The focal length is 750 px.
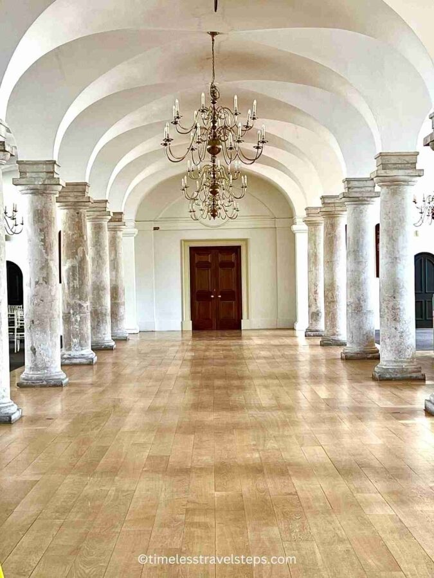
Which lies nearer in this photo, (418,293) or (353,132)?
(353,132)

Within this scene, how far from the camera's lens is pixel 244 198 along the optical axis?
2342 cm

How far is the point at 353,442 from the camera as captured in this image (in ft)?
22.5

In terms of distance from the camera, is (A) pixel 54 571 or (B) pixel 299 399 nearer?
(A) pixel 54 571

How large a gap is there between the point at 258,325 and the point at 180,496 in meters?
18.2

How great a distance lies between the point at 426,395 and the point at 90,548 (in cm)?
613

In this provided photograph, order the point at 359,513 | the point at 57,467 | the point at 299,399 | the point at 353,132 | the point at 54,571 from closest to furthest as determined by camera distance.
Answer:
the point at 54,571
the point at 359,513
the point at 57,467
the point at 299,399
the point at 353,132

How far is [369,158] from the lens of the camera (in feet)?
42.8

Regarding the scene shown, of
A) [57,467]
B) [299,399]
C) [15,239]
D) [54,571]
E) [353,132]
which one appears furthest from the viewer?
[15,239]

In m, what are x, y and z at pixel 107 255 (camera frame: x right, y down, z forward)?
(-2.41, -0.73, 16.56)

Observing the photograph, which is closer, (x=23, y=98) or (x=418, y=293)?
(x=23, y=98)

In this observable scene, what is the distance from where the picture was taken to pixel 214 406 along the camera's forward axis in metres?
8.89

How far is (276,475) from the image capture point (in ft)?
18.8

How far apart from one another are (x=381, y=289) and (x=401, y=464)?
5.16 m

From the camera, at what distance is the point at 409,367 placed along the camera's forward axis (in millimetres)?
10688

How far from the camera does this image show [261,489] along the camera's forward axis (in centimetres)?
538

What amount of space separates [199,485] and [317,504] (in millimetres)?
958

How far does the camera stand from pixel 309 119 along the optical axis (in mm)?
13469

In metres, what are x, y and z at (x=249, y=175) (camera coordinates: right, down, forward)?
(0.97, -3.46, 22.80)

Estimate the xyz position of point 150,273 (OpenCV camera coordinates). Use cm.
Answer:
(-206, -49, 2341)

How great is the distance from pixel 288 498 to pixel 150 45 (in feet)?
21.7

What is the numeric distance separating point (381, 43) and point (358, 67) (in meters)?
0.60

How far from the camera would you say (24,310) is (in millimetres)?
10711
